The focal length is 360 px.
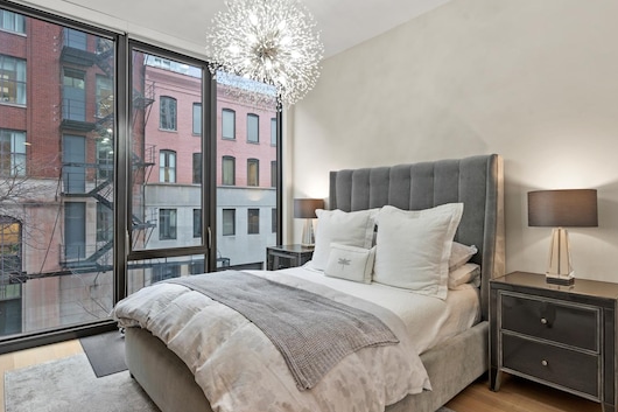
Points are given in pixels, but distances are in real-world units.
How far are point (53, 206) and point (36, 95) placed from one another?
0.97 meters

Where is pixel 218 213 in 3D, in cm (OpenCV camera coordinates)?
(-108, 9, 422)

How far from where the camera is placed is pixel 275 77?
2.57m

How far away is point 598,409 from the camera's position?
2141 millimetres

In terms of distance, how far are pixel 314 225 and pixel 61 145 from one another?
8.75 feet

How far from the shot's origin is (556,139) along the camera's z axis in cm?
260

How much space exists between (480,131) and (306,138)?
7.22 ft

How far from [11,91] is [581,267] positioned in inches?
183

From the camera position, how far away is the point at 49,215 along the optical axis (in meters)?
3.14

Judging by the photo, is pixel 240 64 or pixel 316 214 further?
pixel 316 214

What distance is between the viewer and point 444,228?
98.9 inches

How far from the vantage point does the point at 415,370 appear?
1.73 m

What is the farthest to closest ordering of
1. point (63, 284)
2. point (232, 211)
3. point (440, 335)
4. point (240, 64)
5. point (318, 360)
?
point (232, 211) > point (63, 284) > point (240, 64) > point (440, 335) > point (318, 360)

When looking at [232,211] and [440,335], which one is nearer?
[440,335]

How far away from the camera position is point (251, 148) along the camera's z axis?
14.9 feet

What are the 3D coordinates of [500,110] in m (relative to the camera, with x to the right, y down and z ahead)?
(1.50, -0.74, 2.89)

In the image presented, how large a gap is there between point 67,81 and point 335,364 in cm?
346

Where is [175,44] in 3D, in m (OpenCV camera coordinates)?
(-1.43, -1.71, 3.84)

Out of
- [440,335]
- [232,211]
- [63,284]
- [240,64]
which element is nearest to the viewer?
[440,335]

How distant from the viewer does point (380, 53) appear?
3.78 meters

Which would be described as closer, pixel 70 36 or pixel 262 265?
pixel 70 36

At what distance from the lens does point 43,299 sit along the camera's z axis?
311 cm

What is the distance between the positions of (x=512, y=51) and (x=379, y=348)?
2501 millimetres
